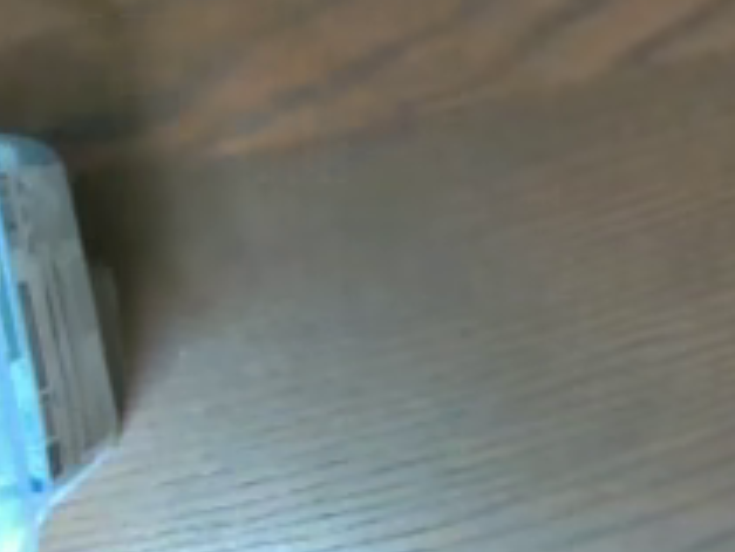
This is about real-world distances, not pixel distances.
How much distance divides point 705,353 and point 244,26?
0.604 ft

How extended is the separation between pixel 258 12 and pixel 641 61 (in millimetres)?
127

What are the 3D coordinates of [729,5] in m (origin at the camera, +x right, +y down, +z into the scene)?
(0.116, -0.086, 0.350)

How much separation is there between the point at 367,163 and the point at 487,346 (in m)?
0.071

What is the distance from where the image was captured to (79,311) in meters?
0.370

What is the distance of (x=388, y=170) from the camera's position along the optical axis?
37.4 cm

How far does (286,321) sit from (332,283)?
20 mm

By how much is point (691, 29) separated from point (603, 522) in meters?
0.161

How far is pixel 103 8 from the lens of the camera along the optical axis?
38.3cm

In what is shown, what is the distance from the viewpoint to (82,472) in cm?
36.2

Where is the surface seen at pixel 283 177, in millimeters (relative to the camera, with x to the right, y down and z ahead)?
(-27, -33, 379)

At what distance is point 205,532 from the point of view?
0.397m

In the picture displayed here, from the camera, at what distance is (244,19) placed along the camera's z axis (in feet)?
1.234

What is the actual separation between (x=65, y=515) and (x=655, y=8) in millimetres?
259

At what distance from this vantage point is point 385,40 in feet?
1.210

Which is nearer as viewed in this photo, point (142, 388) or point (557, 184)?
point (557, 184)

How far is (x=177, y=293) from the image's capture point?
39.0cm

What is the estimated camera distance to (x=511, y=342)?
14.69 inches

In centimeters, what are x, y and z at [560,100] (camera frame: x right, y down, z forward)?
(6.3, -5.7, 36.2)
